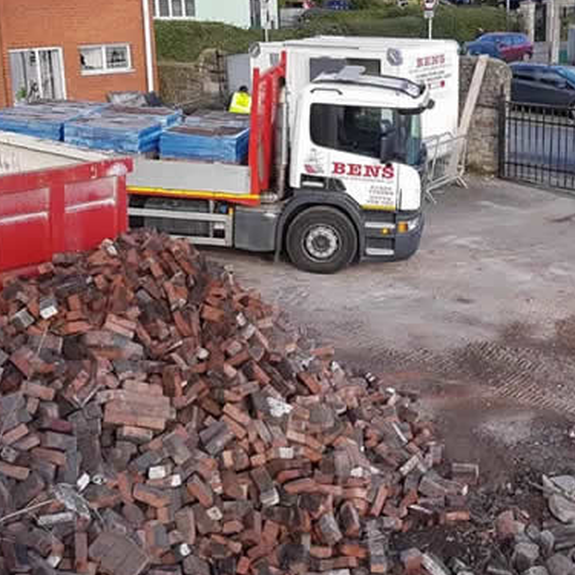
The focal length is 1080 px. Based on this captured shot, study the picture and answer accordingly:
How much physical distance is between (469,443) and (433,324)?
3.50 m

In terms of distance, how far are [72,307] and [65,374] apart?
3.26 ft

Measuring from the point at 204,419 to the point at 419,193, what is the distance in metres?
7.66

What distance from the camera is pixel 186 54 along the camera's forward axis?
134ft

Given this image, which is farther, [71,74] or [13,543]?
[71,74]

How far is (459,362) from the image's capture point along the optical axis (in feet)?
38.8

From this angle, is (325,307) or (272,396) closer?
(272,396)

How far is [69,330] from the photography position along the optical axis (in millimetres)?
8597

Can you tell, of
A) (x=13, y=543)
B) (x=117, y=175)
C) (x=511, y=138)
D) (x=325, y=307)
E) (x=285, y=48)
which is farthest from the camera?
(x=511, y=138)

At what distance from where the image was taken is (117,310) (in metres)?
8.99

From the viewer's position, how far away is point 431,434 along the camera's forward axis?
9.77 meters

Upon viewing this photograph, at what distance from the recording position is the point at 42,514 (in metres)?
6.77

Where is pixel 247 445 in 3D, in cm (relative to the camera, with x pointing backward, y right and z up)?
(-805, -29, -117)

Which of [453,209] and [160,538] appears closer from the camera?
[160,538]

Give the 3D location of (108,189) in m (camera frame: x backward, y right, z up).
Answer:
(-10.74, -1.73, 0.95)

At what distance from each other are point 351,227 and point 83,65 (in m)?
17.6

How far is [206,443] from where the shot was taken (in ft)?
25.8

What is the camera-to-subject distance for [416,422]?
978 centimetres

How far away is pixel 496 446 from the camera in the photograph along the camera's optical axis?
9.70 m

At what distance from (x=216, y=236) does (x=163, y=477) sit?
8.19 metres

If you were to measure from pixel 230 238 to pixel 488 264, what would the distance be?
3813mm

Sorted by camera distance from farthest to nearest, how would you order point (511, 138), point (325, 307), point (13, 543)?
point (511, 138) → point (325, 307) → point (13, 543)

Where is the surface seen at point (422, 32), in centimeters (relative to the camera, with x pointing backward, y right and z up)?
(-4996, 627, 1185)
